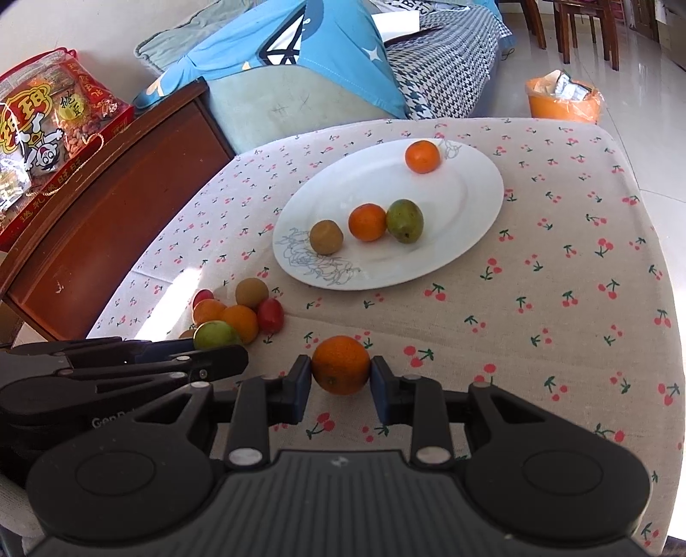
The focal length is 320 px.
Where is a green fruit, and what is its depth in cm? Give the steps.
Position in the image: (403, 215)
Edges: (386, 221), (423, 221)
Span in pixels = 423 - 386 = 37 px
True span ≈ 2.7 cm
Distance from the camera = focal length × true span / span in pixels = 320 × 2.7 / 37 = 23.4 cm
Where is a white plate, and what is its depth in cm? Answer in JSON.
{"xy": [458, 198], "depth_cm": 23.9}
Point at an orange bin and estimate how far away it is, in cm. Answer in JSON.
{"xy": [544, 105], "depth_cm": 50.6}
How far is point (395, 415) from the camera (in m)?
0.095
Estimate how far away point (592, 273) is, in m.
0.158
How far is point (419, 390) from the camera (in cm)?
8.8
